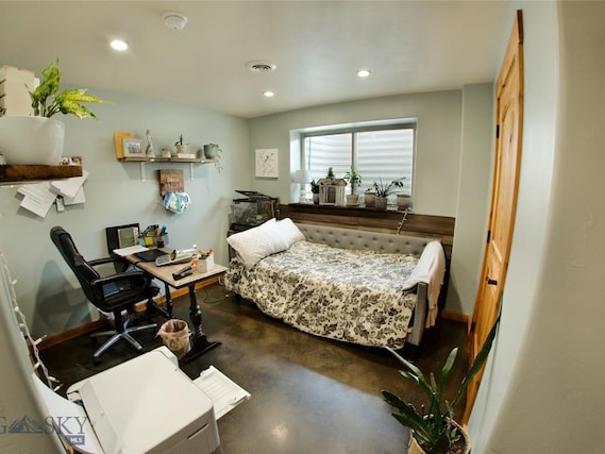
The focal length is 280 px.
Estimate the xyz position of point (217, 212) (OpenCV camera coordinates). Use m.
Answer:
(-1.25, -0.22, 4.11)

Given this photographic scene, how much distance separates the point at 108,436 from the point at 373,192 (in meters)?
3.23

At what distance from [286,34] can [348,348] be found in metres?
2.50

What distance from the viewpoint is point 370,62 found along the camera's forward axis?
2154mm

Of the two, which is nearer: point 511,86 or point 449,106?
point 511,86

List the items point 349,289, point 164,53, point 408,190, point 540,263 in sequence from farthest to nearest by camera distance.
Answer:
1. point 408,190
2. point 349,289
3. point 164,53
4. point 540,263

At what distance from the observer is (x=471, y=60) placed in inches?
83.2

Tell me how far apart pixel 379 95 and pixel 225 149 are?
2225mm

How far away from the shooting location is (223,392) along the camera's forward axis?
203 centimetres

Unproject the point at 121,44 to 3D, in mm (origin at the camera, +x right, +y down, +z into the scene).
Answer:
(-1156, -1169, 1780)

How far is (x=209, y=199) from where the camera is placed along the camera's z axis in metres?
3.98

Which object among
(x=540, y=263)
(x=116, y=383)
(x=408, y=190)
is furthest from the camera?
(x=408, y=190)

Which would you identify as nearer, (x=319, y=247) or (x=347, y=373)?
(x=347, y=373)

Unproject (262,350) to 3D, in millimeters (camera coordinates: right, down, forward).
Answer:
(-369, 1122, 2547)

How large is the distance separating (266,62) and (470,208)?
7.67 ft

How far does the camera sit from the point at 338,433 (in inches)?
68.2

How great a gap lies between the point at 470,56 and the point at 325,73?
1085 mm

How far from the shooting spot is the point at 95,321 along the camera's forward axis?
2.91 m

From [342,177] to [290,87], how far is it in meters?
1.52

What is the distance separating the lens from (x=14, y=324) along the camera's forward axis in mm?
513

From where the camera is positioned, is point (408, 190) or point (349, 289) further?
point (408, 190)

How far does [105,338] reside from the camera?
8.90ft

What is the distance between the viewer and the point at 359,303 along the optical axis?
8.19ft
